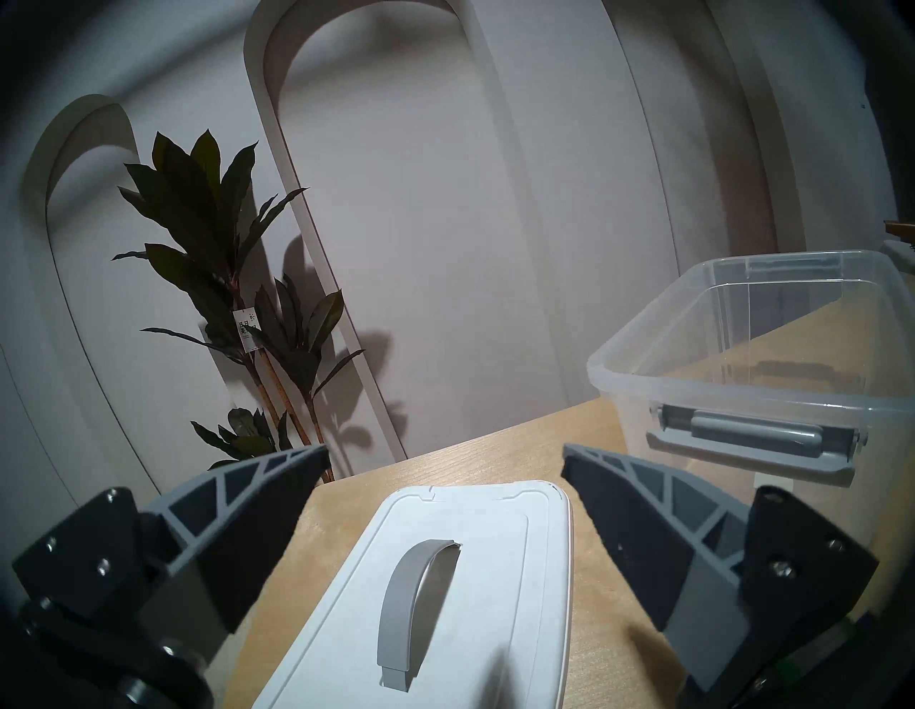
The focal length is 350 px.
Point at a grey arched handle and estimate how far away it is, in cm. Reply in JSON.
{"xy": [395, 626], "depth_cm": 21.7}
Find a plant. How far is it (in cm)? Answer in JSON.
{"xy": [252, 439], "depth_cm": 94.4}
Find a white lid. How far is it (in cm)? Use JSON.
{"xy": [500, 638], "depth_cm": 21.4}
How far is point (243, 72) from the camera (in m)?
0.97
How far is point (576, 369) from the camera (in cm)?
137.2
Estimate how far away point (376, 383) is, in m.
1.49
